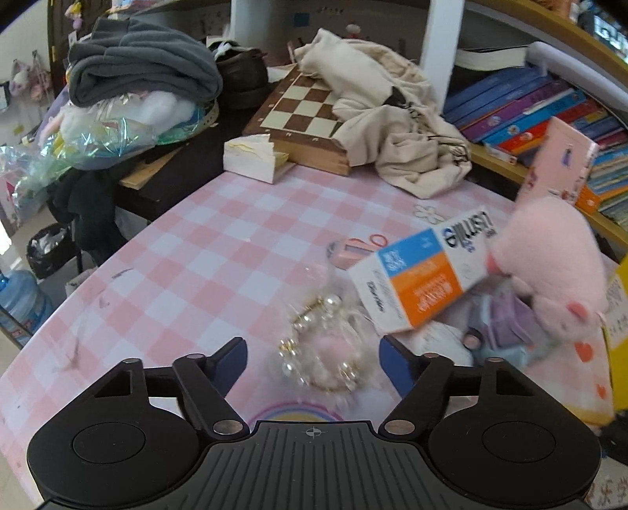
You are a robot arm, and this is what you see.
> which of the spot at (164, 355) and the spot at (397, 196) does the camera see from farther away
the spot at (397, 196)
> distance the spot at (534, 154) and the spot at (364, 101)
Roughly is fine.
about 34cm
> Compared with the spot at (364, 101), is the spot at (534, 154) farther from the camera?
yes
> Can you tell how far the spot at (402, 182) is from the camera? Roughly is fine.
about 34cm
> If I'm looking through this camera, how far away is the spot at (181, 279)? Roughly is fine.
about 22cm
